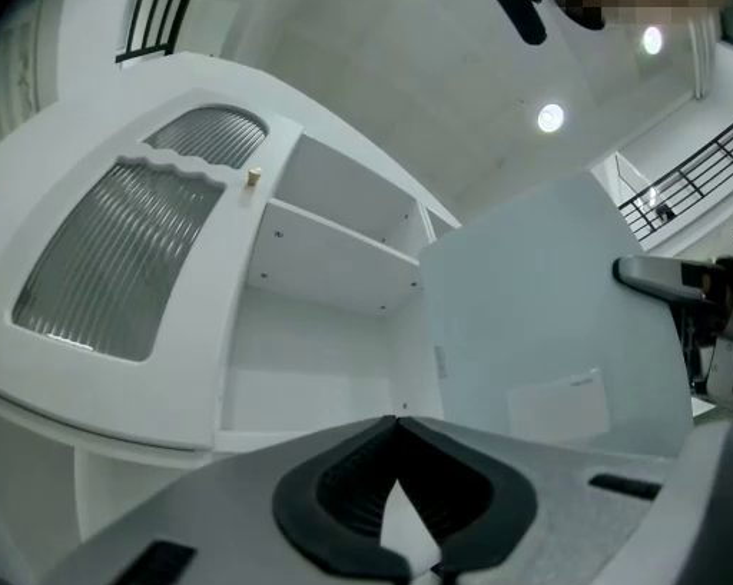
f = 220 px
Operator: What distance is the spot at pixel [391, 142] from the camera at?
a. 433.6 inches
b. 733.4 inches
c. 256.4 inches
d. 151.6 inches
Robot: d
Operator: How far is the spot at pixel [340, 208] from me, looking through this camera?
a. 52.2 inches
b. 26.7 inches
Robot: b
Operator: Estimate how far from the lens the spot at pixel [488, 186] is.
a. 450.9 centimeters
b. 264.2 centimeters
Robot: a
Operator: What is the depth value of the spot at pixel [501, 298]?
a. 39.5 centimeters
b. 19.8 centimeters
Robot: b
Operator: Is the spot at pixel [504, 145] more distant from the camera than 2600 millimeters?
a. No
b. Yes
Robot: b
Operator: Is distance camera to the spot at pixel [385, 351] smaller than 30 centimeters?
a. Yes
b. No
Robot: b
